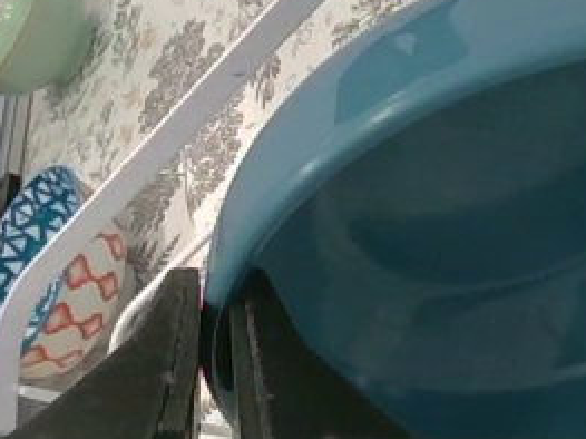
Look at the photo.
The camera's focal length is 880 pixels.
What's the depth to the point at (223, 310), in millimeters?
Roughly 125 millimeters from the viewpoint.
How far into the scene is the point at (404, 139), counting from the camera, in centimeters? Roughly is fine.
16 centimeters.
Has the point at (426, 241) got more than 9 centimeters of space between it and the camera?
Yes
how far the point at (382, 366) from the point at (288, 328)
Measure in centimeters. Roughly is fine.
7 centimeters or so.
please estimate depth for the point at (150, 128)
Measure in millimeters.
Looks like 524 millimeters.
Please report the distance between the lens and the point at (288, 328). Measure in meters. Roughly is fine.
0.11 meters.
